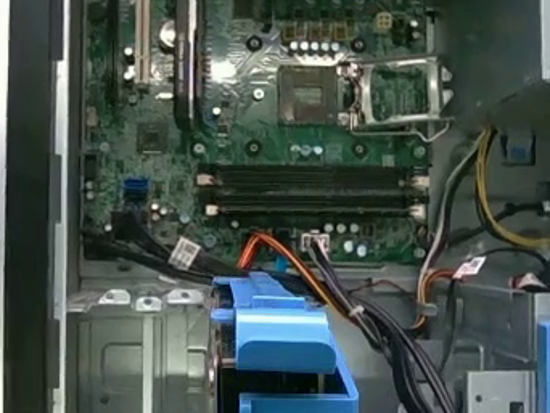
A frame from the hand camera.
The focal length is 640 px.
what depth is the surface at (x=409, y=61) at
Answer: approx. 0.455 meters
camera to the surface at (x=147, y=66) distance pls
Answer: approx. 0.437 meters
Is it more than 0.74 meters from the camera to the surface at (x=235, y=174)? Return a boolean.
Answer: false
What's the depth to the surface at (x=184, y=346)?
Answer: approx. 0.457 meters
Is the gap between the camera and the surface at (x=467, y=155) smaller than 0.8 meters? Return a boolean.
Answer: true
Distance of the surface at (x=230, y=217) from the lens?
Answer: approx. 0.444 meters
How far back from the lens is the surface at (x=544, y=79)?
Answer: approx. 0.329 meters
